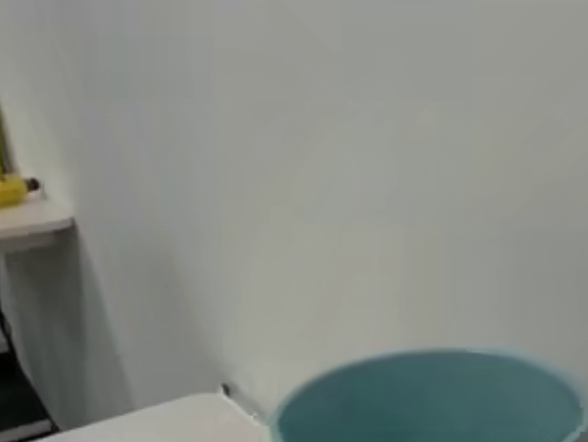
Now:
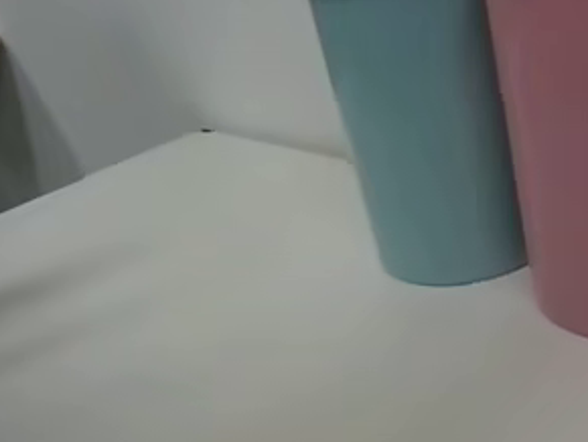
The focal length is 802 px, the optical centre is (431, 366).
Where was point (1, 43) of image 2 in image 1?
[73, 224]
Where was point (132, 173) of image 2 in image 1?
[130, 438]
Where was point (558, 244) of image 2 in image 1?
out of view
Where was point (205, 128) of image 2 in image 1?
[225, 386]
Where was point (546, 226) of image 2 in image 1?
out of view
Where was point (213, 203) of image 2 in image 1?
out of view
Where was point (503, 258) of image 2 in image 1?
out of view
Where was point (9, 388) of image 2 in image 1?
out of view
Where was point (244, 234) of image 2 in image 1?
out of view
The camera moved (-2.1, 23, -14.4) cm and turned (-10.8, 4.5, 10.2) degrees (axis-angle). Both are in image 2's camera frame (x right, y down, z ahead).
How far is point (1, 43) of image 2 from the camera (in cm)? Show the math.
Match in image 1: (73, 224)
Lens distortion: too large to triangulate
Depth by eye ~ 156.2 cm
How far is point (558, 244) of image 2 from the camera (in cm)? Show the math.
Match in image 1: out of view, so can't triangulate
Depth by eye ~ 50.0 cm
